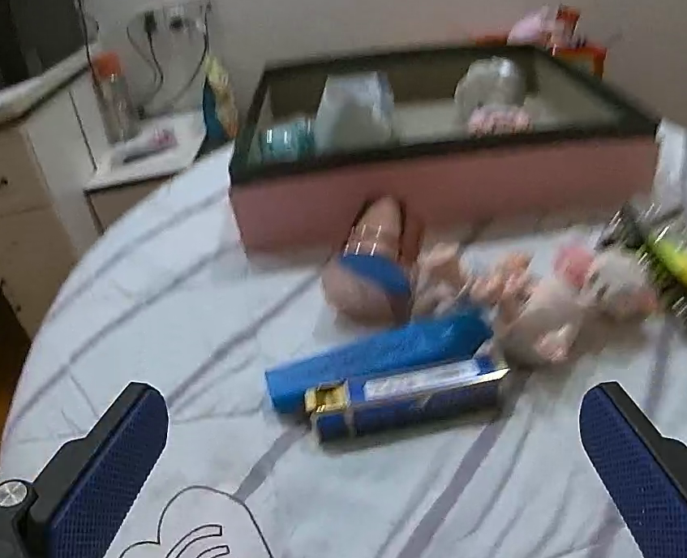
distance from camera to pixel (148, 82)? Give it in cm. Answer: 130.8
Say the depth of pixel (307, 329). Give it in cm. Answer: 24.7
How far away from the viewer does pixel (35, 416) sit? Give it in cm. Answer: 21.2
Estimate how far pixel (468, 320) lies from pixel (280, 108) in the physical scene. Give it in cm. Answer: 33.1
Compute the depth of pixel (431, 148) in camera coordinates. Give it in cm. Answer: 27.3
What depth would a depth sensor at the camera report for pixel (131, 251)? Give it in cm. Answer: 32.1
